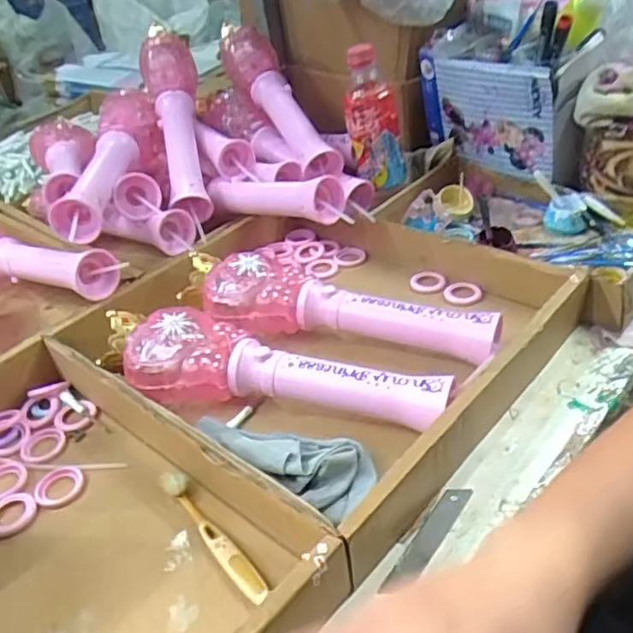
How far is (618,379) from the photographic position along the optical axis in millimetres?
528

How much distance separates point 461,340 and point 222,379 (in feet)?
0.68

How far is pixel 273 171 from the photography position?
0.76 metres

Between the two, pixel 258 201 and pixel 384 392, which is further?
pixel 258 201

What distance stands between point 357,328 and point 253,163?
0.30 metres

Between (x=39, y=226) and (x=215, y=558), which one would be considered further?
(x=39, y=226)

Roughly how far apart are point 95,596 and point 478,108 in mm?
640

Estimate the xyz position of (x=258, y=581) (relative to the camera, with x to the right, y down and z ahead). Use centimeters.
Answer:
(-3.7, 17.0, 40.5)

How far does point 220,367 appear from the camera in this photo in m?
0.52

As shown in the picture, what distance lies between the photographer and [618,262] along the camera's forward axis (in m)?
0.59

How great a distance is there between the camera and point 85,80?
127.5 centimetres

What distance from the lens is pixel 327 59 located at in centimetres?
87.8

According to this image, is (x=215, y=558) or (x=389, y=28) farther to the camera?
(x=389, y=28)

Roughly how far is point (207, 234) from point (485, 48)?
0.39 metres

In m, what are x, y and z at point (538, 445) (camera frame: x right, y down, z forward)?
(0.170, 0.099, 0.483)

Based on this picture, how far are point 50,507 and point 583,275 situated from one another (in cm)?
48.7

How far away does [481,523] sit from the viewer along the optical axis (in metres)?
0.44

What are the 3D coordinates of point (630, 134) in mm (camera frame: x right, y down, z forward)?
(331, -192, 664)

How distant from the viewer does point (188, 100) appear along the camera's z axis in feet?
2.61

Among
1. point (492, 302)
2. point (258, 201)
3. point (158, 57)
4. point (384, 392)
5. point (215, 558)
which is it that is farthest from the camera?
point (158, 57)

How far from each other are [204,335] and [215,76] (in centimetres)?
84.1

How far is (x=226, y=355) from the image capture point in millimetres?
531

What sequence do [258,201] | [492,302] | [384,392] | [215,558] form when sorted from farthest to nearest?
[258,201] > [492,302] > [384,392] > [215,558]
